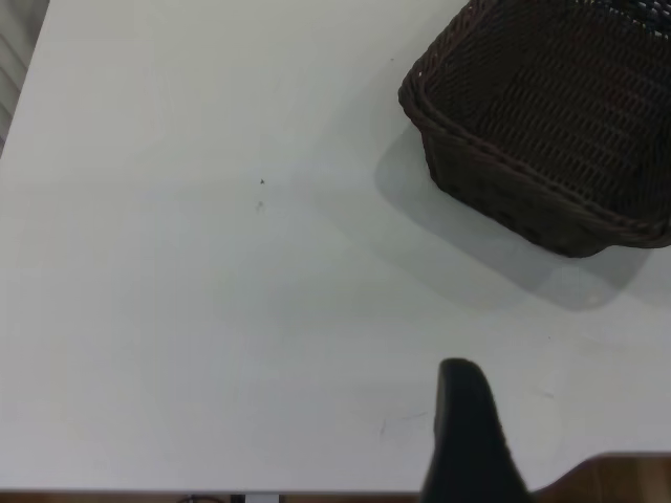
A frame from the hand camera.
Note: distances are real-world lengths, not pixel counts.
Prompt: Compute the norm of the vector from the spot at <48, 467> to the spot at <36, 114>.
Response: The distance from the spot at <48, 467> to the spot at <36, 114> is 29.5 centimetres.

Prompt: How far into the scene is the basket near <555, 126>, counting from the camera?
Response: The basket near <555, 126> appears at a camera distance of 50.3 centimetres.

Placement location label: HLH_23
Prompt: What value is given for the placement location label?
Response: The placement location label is HLH_23.

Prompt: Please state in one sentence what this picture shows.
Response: The picture shows a dark woven basket resting on a white tabletop, with a black object protruding into view from the bottom edge.

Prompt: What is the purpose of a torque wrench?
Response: A torque wrench is used to tighten a fastener to a specified torque.

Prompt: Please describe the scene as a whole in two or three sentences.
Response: A pale, mostly bare tabletop fills the view, with a few small dark marks on its surface. A dark brown woven basket sits toward the upper right and casts a soft shadow, while a black part, probably belonging to the gripper, reaches in from the bottom.

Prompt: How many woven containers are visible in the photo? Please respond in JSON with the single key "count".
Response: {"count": 1}

